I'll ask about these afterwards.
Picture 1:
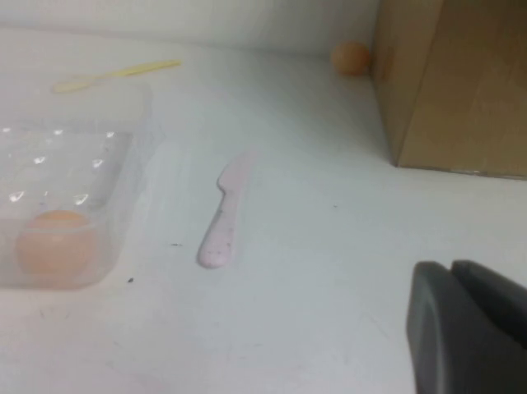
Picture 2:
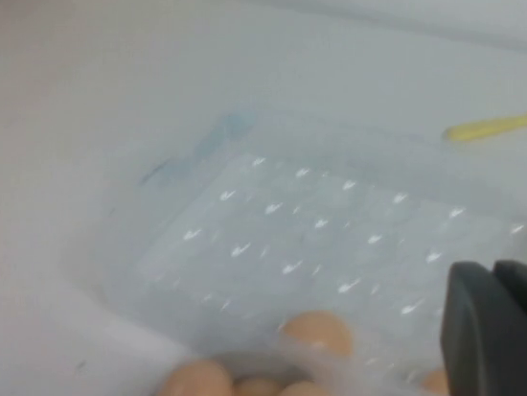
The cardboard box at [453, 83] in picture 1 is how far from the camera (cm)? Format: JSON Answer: {"value_cm": 41.4}
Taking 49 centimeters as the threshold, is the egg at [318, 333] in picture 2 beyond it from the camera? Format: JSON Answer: {"value": false}
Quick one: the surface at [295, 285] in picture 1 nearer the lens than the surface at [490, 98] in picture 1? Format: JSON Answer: {"value": true}
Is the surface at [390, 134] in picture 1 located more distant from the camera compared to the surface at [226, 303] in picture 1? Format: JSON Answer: {"value": true}
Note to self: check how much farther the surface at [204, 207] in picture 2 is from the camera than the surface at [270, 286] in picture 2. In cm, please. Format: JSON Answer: {"value_cm": 8.0}
